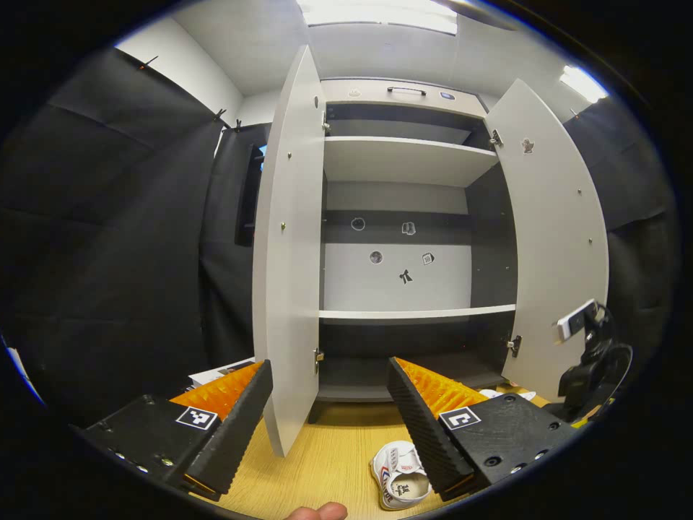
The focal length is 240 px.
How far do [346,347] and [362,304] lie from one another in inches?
5.66

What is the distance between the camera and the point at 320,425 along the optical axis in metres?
0.381

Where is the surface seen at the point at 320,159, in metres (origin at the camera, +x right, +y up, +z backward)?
(-0.053, 0.239, -0.439)

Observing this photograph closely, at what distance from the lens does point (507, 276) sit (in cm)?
46.4

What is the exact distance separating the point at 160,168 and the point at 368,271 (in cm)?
87.7

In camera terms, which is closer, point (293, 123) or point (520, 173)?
point (293, 123)

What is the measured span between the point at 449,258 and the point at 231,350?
36.33 inches

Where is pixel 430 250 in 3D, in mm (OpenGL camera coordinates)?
(245, 30, -641)

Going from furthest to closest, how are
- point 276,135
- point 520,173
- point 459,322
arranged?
1. point 459,322
2. point 520,173
3. point 276,135

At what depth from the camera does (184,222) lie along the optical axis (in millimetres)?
739

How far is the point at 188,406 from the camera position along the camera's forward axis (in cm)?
6.7

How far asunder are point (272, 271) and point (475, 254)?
625 mm

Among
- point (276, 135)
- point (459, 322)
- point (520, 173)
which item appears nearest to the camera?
point (276, 135)

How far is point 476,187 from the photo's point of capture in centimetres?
60.9

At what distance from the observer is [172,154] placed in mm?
634

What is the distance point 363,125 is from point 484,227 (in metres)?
0.504

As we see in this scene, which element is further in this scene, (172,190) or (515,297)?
(172,190)

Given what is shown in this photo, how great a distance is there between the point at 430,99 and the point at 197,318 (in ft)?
4.015

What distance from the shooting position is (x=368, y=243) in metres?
0.648

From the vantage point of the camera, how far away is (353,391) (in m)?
0.385

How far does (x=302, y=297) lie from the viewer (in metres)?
0.317

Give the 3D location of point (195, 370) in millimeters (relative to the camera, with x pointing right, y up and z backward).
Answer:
(-619, -521, -698)

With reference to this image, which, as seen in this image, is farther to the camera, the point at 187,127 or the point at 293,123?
the point at 187,127
